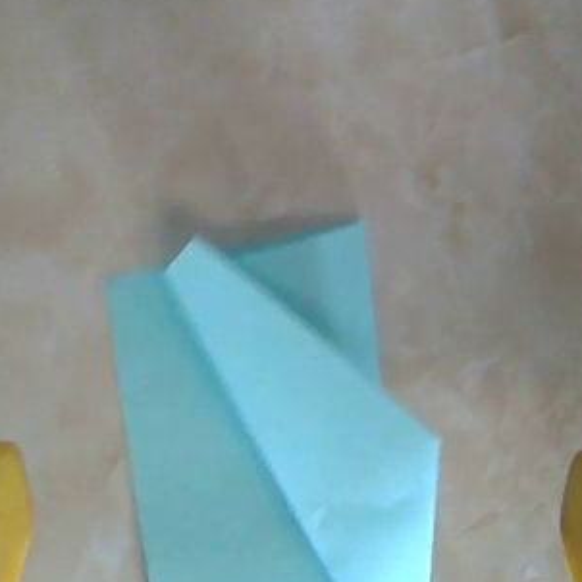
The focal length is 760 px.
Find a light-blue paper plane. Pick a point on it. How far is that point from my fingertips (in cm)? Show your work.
Where the fingertips would meet: pixel (296, 485), depth: about 9.4 cm
Light-blue paper plane: pixel (284, 480), depth: about 23.6 cm
Forward = object depth - fingertip depth = 23.6 - 9.4 = 14.2 cm
Right of the fingertips: about -0.3 cm
Down from the fingertips: about 5.0 cm
Total distance = sqrt(forward^2 + right^2 + down^2) = sqrt(14.2^2 + (-0.3)^2 + 5.0^2) = 15.1 cm
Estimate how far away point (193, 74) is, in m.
0.219
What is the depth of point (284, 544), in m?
0.241
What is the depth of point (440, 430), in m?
0.291
